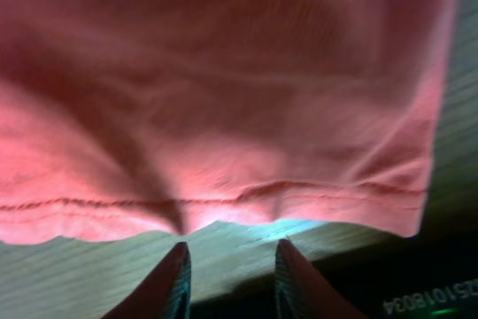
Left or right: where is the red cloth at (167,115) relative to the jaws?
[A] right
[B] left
B
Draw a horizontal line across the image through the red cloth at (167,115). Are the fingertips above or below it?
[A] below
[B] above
A
